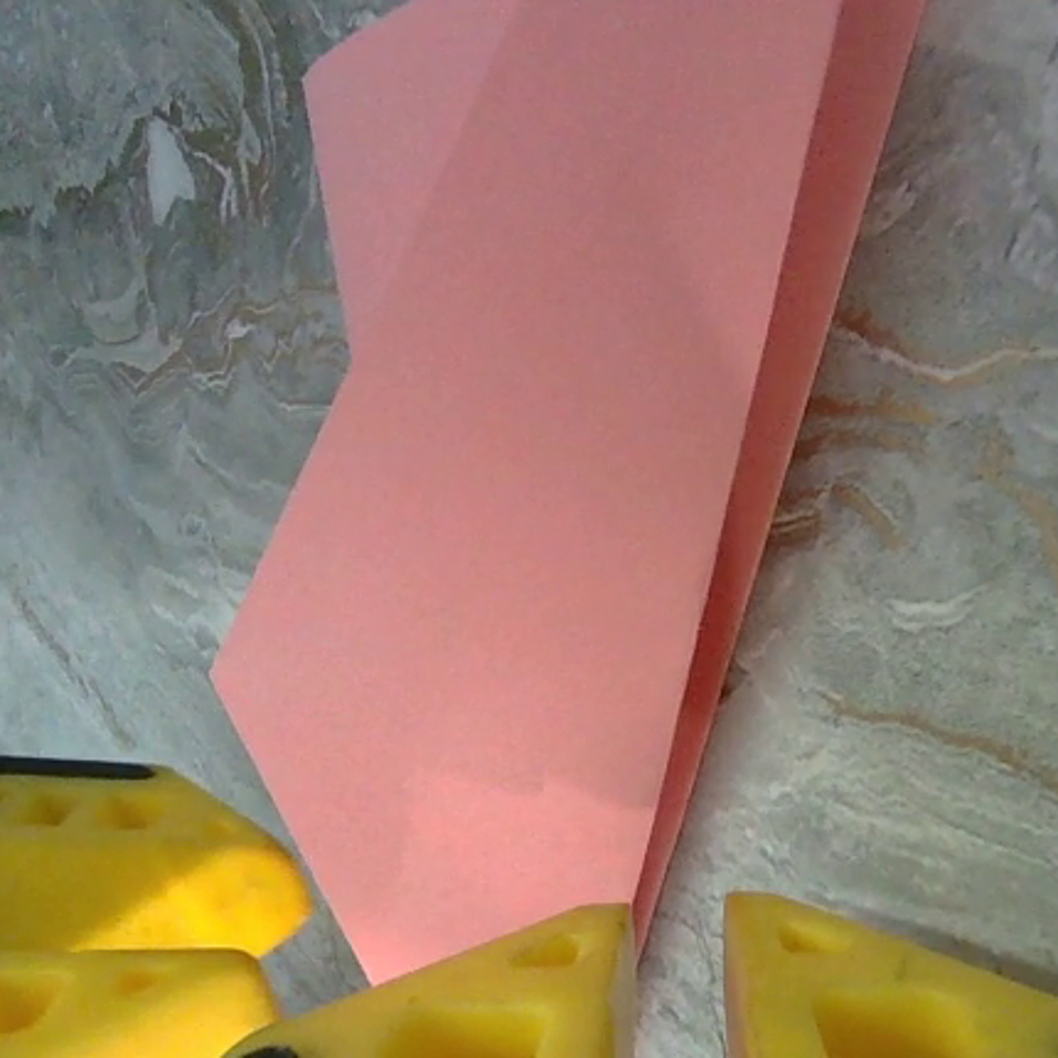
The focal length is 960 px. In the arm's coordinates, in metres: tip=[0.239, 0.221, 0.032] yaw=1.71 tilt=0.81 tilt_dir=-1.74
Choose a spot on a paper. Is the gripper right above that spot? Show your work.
Paper: pixel (594, 198)
Going straight down, the gripper lands at: (799, 874)
Error right in the image ≈ -0.023 m
Error up in the image ≈ 0.073 m
Image right, in the arm's axes = (cos(yaw), sin(yaw)) = (cos(1.71), sin(1.71)) = (-0.139, 0.990)
Image up, in the arm's axes = (-sin(yaw), cos(yaw)) = (-0.990, -0.139)
Move = error right · image right + error up · image up = -0.023 · (-0.139, 0.990) + 0.073 · (-0.990, -0.139) = (-0.069, -0.033) m
Goal = tip + move = (0.239, 0.221) + (-0.069, -0.033) = (0.170, 0.188) m
Length of the move = √((-0.069)² + (-0.033)²) = 0.076 m
Lined up (within 0.02 m)? 0.076 ≥ 0.02, so no
